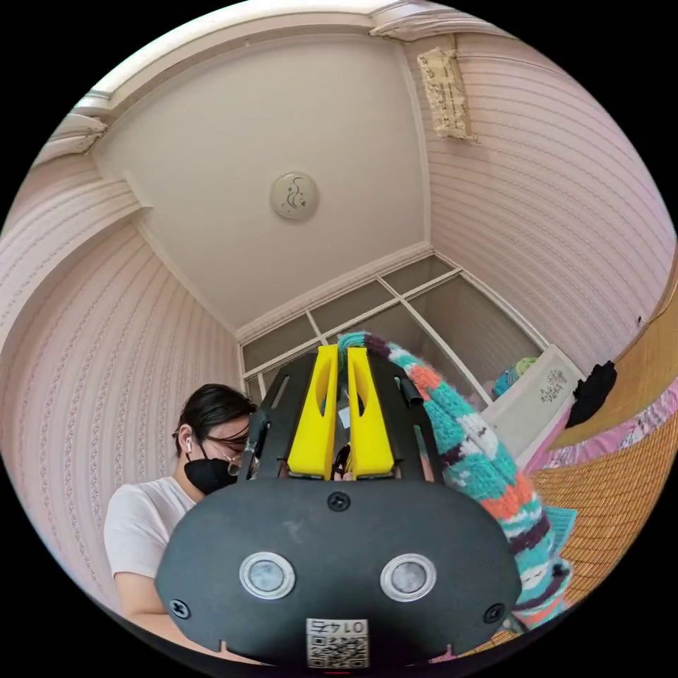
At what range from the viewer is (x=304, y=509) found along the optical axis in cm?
4.2

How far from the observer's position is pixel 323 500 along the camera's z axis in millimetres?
44

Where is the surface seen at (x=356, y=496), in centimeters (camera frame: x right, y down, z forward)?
(0.5, 4.1, 4.5)

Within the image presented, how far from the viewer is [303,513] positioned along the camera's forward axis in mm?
41

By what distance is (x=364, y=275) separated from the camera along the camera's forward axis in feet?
7.20

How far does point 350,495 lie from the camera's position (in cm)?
4.5

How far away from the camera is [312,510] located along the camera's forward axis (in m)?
0.04

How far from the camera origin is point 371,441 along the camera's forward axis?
2.58 inches

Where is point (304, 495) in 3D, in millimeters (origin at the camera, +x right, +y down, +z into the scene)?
(-9, 41, 45)

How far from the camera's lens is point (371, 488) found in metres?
0.05

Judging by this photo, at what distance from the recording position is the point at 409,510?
0.04 metres
